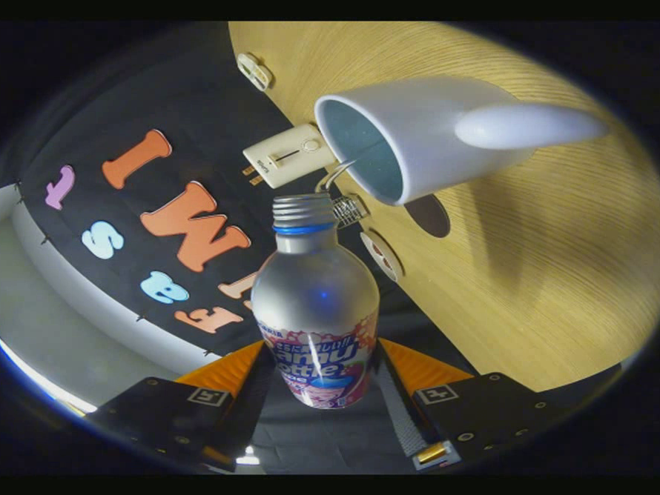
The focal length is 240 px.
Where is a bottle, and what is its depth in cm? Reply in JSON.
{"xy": [314, 293], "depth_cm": 10.4}
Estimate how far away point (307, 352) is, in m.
0.109
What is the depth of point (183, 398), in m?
0.068
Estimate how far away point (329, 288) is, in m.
0.105
